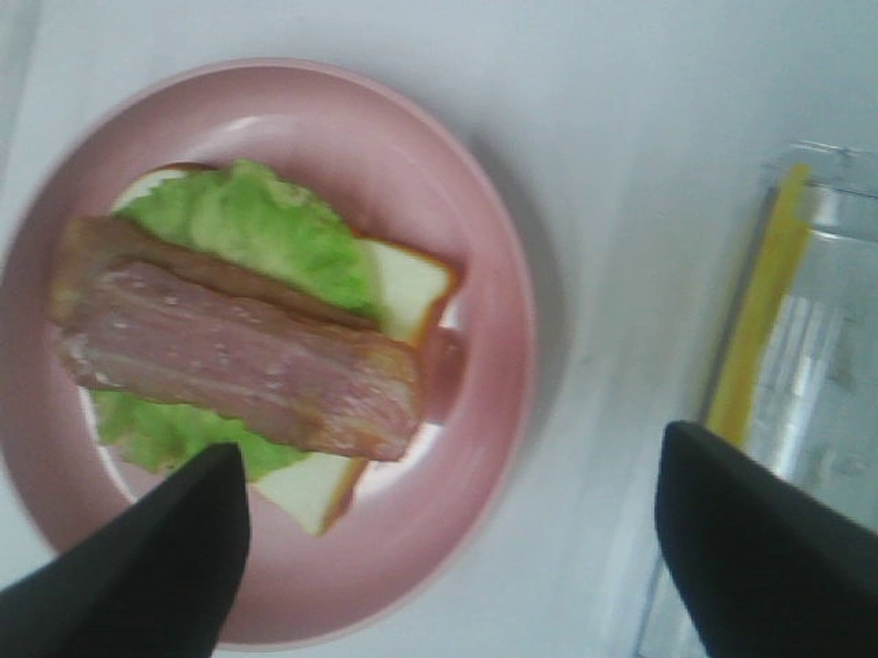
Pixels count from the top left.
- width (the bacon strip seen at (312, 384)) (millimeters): 41
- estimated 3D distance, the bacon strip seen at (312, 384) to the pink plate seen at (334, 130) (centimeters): 9.5
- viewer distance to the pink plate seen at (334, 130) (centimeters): 25.5
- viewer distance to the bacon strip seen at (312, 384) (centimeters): 23.1
